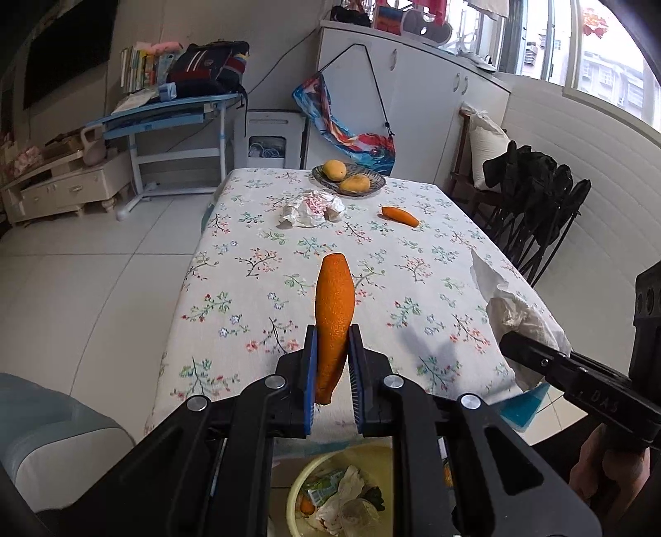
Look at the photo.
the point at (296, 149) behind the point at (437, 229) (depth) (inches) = 31.6
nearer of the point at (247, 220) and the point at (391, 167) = point at (247, 220)
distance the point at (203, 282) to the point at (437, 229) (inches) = 14.9
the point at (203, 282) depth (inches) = 9.8
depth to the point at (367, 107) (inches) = 43.3
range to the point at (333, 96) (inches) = 41.1
